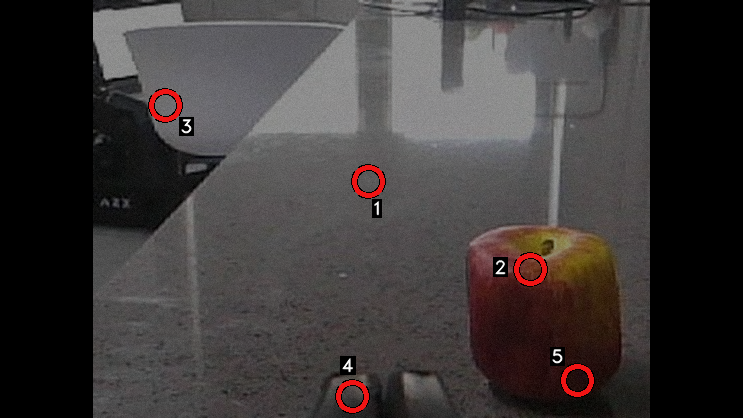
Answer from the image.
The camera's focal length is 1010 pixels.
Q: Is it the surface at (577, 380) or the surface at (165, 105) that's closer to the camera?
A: That would be the surface at (577, 380).
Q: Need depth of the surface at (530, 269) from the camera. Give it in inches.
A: 15.4 inches or so.
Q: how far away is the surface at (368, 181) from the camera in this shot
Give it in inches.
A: Depth: 28.4 inches.
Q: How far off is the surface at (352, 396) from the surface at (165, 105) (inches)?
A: Close to 97.1 inches.
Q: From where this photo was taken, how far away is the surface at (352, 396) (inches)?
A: 4.5 inches or so.
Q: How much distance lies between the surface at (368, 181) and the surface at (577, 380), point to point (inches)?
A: Best guess: 13.4 inches.
